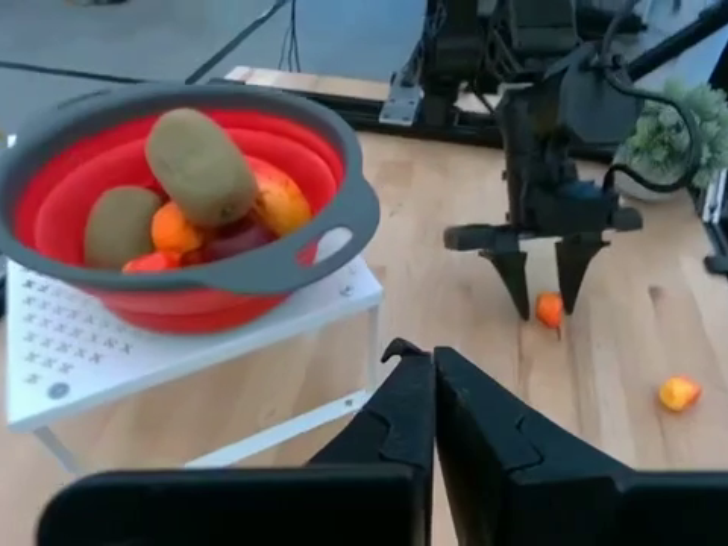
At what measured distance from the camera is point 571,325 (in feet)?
1.563

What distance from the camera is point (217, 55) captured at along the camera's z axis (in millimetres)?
3036

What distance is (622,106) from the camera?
1.160 ft

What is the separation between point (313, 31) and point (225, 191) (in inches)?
136.18

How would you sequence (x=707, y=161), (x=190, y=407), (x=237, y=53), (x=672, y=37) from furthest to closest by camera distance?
(x=237, y=53) > (x=672, y=37) > (x=707, y=161) > (x=190, y=407)

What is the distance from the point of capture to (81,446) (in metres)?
0.384

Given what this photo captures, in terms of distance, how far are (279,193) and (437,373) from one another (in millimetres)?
235

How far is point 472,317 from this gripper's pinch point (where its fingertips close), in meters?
0.387

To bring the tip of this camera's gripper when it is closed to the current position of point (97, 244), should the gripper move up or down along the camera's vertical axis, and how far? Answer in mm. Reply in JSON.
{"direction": "up", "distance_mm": 36}

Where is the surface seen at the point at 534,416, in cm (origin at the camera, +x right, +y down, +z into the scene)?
(2.5, 2.1, 7.2)

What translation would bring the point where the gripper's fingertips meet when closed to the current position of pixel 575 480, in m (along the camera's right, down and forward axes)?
(0.004, -0.002, -0.067)

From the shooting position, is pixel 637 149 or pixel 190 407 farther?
pixel 637 149

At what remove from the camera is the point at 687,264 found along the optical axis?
1.780 ft

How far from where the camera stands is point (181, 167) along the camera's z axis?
10.19 inches

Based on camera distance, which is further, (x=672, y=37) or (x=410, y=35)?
(x=410, y=35)

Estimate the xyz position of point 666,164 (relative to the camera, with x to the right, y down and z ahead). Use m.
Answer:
(0.355, -0.127, 0.559)

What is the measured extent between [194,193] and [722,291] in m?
0.543

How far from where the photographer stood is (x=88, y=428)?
0.395m

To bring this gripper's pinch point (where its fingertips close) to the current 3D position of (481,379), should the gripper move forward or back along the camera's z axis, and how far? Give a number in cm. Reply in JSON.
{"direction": "back", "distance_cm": 2.2}

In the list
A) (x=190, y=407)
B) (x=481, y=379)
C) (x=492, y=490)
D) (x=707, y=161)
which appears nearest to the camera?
(x=492, y=490)

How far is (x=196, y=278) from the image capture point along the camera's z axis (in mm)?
212

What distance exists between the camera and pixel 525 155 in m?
0.422

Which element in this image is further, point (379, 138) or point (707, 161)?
point (379, 138)

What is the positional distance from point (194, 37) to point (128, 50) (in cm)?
42.2

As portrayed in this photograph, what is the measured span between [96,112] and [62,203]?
0.217ft

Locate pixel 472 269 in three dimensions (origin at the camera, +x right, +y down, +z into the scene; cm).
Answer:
(11.9, -0.4, 53.3)

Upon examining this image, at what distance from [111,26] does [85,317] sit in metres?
3.798
